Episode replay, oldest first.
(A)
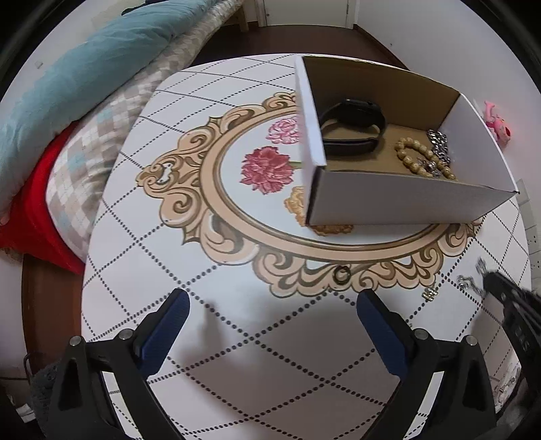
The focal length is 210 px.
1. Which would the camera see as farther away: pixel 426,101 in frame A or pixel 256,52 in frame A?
Pixel 256,52 in frame A
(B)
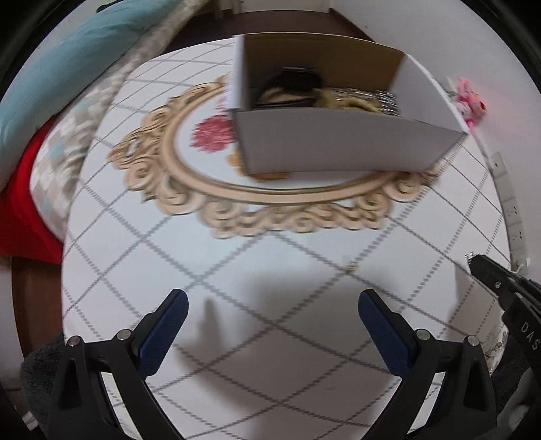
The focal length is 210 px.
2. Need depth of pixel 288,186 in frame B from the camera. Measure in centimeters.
15.9 centimeters
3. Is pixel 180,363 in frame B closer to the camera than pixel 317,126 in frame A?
No
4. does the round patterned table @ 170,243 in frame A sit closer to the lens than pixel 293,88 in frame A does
Yes
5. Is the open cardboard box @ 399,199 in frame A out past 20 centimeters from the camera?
No
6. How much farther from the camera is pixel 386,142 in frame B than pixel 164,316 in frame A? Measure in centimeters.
3.9 centimeters
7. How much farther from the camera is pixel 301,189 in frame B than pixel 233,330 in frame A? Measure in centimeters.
2.9 centimeters
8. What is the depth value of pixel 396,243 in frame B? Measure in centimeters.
14.6 centimeters
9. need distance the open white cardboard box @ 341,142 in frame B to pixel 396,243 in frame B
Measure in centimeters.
9.0 centimeters
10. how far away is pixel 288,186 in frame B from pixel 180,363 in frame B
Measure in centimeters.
16.4 centimeters
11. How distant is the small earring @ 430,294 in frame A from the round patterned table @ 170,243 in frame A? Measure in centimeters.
21.3 centimeters
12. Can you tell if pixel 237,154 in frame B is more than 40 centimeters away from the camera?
No
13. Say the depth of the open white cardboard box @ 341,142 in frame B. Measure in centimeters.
12.4 centimeters
